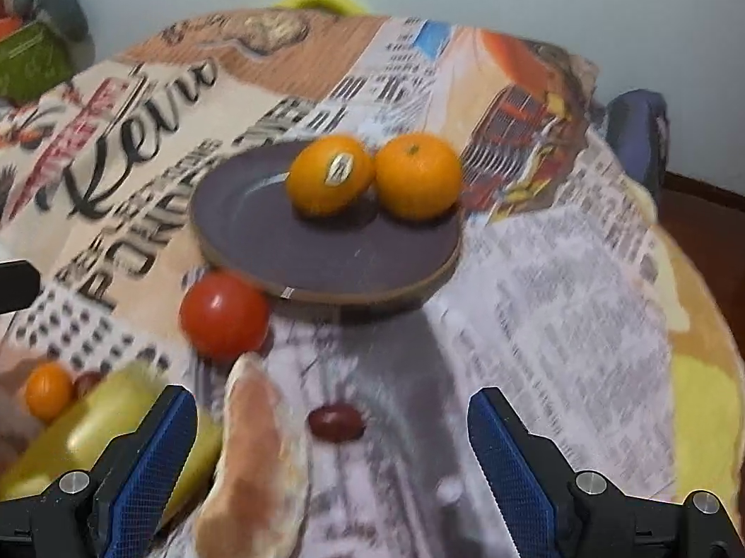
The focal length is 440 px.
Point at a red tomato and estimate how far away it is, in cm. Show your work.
Pixel: (223, 316)
Edges: (184, 296), (263, 342)
Size in the image = sqrt((263 - 184)^2 + (342 - 296)^2) = 91 px
True size: about 4.8 cm
Distance = focal length * true size / size in the image = 440 * 4.8 / 91 = 23.2 cm
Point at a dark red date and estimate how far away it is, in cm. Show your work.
Pixel: (336, 423)
Edges: (308, 428), (363, 418)
Size in the image = sqrt((363 - 308)^2 + (428 - 418)^2) = 56 px
True size: about 2.7 cm
Distance = focal length * true size / size in the image = 440 * 2.7 / 56 = 21.2 cm
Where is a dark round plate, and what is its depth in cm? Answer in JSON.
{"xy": [273, 234], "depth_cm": 30.0}
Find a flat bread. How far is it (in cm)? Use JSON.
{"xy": [259, 475], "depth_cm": 16.7}
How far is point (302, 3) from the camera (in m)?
1.142
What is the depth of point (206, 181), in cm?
31.2
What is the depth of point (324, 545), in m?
0.171
